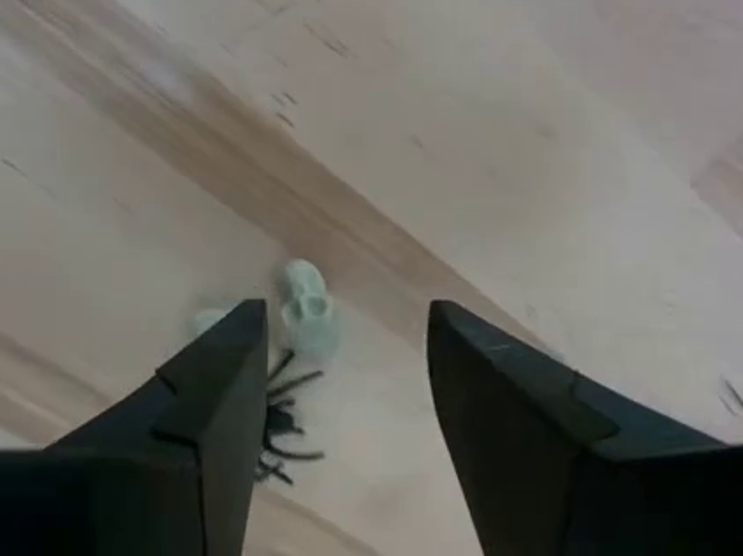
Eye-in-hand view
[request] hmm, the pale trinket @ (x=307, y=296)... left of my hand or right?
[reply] Left
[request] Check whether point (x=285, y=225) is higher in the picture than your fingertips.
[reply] Yes
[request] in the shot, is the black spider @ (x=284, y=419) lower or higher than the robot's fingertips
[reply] Lower
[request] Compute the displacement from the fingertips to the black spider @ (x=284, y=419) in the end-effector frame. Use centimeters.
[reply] Left 2 cm, down 3 cm, forward 1 cm
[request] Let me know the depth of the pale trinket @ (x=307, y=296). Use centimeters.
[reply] 12 cm
